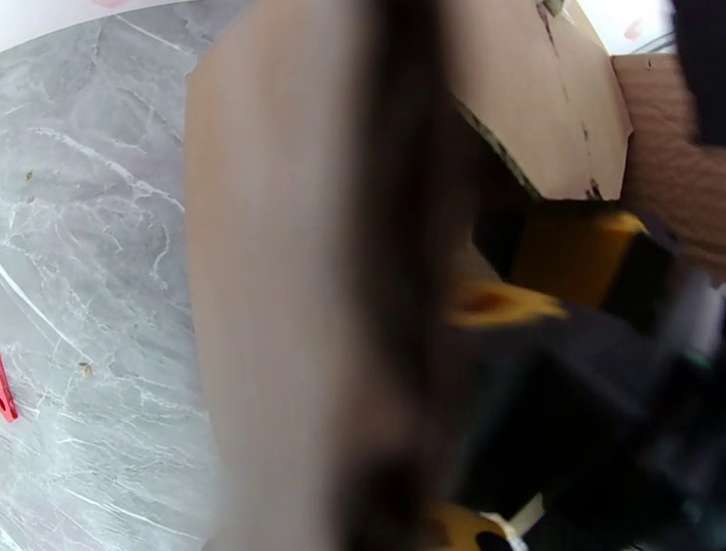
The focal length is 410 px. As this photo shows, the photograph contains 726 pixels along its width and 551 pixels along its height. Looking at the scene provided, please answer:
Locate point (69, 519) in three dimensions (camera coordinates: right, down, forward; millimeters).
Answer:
(-236, 195, 211)

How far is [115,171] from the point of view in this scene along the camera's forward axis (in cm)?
26.3

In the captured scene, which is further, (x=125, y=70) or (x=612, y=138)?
(x=125, y=70)

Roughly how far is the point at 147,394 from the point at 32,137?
23.5cm

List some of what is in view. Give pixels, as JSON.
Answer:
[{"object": "dark blurred band", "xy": [399, 269]}]

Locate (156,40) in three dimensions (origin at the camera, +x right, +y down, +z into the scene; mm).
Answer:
(-183, -210, 281)

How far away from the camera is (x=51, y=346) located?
0.756 ft

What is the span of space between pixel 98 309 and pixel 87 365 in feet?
0.141

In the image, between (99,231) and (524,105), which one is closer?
(524,105)

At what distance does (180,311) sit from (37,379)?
0.135m

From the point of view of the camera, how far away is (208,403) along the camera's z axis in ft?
0.856

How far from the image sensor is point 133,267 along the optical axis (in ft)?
0.862

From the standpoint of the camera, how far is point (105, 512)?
0.742 feet

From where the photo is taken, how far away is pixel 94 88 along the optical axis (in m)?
0.258

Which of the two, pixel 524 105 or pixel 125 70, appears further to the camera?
pixel 125 70

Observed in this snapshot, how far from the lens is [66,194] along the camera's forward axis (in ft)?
0.807

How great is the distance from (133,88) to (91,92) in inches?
1.61

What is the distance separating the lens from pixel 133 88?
0.271 metres
